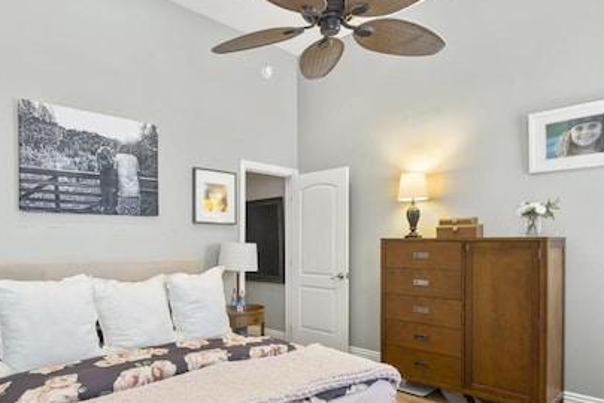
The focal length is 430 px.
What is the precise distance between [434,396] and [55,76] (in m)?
3.95

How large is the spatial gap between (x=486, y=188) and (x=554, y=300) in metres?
1.06

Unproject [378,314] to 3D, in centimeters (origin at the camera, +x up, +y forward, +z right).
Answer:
(-114, 444, 74)

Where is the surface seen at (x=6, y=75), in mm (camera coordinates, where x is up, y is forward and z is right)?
(887, 2848, -2066)

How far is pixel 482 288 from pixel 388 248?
812mm

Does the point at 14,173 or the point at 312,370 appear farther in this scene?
the point at 14,173

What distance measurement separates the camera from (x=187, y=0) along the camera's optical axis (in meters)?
4.03

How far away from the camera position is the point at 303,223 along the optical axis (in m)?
4.91

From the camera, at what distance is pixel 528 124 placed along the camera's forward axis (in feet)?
12.4

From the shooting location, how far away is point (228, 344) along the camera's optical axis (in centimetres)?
263

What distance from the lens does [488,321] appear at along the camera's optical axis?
336 cm

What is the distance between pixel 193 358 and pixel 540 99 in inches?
129

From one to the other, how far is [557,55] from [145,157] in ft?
10.8

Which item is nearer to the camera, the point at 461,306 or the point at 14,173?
the point at 14,173

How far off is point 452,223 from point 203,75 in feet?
8.59

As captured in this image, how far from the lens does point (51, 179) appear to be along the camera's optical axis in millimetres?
2982

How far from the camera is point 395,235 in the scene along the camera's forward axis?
4.41 metres

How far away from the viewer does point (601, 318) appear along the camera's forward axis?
340 cm

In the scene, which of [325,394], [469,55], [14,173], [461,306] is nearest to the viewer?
[325,394]

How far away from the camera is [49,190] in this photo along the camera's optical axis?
2.97m

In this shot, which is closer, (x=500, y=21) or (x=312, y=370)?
(x=312, y=370)

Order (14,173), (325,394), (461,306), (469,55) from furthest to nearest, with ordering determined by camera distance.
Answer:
(469,55) → (461,306) → (14,173) → (325,394)

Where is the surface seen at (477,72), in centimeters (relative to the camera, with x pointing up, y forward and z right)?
(106, 409, 144)
